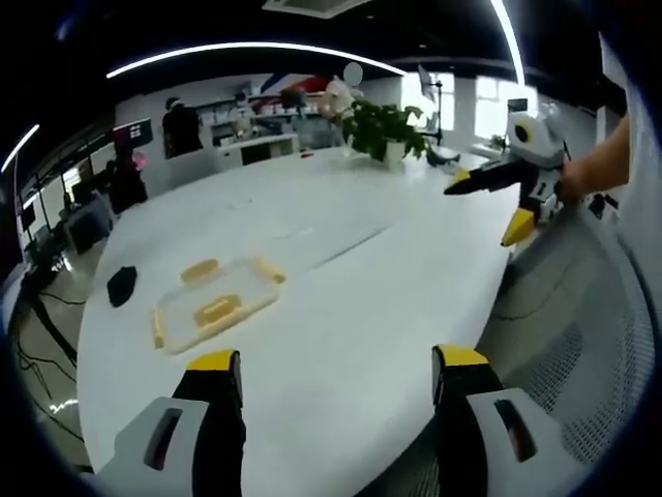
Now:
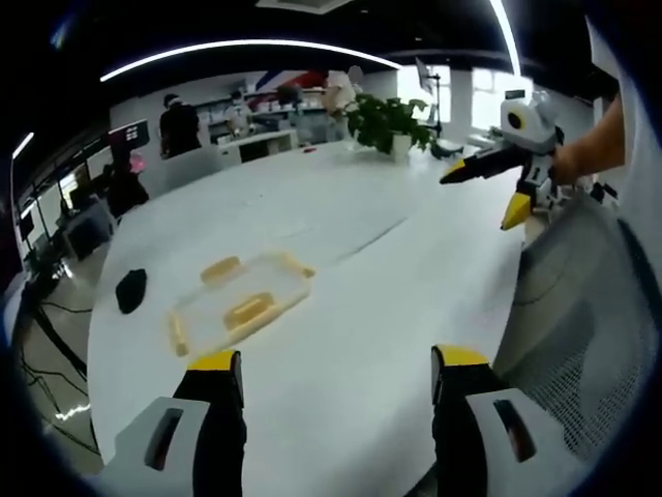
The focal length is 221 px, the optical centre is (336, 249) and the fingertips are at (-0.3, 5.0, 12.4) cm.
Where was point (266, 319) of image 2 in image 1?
[234, 319]
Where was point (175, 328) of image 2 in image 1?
[155, 323]
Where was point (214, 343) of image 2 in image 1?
[187, 338]
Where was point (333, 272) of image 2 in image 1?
[307, 278]
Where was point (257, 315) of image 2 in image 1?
[224, 315]
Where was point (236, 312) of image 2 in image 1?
[205, 311]
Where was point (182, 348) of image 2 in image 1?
[159, 341]
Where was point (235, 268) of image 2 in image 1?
[214, 270]
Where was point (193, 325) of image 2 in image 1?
[172, 322]
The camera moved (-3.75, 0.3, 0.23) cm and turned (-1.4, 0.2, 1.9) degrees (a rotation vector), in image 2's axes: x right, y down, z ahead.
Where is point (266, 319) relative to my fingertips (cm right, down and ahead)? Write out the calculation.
Match in image 1: (234, 319)
Lens distortion: too large to triangulate
Depth ≈ 22.3 cm
Right of the camera ≈ -7.7 cm
Down from the camera ≈ 7.6 cm
Offset = (right, down, depth) - fingertips = (-7.7, 7.6, 22.3) - (-0.3, 5.0, 12.4) = (-7.4, 2.6, 9.9) cm
Between the fingers? no
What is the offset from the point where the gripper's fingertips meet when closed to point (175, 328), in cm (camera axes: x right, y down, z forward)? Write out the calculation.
Match in image 1: (155, 323)
Lens distortion: too large to triangulate
Depth ≈ 19.7 cm
Right of the camera ≈ -19.2 cm
Down from the camera ≈ 9.5 cm
Offset = (right, down, depth) - fingertips = (-19.2, 9.5, 19.7) - (-0.3, 5.0, 12.4) = (-18.9, 4.5, 7.3) cm
Between the fingers? no
